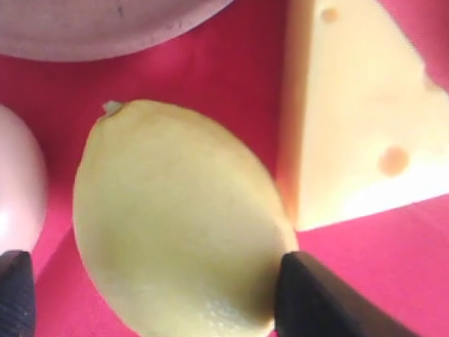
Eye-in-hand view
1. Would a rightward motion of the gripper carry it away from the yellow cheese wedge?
No
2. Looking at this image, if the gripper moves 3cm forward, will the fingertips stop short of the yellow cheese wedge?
No
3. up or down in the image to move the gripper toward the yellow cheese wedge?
Up
